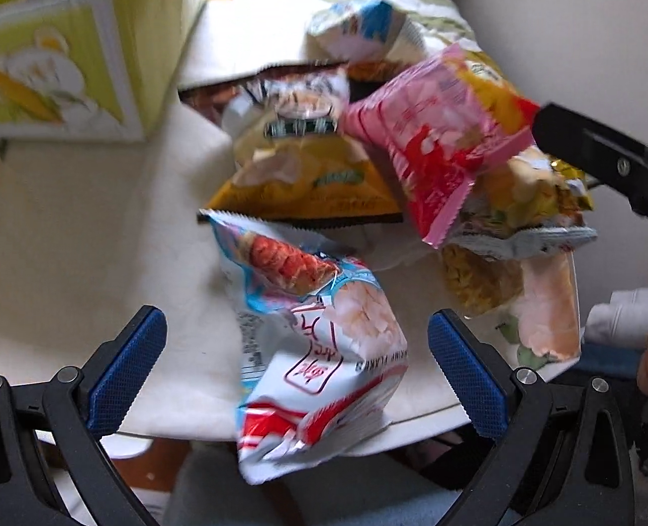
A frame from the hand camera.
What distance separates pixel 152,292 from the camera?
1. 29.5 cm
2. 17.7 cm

2.

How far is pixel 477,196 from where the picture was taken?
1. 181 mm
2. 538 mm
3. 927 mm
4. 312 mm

1.

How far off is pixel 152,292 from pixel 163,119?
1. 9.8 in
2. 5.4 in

2.

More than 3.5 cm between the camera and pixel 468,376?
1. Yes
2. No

1.

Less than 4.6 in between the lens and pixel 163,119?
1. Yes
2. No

2.

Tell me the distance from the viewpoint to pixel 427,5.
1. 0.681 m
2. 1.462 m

1.

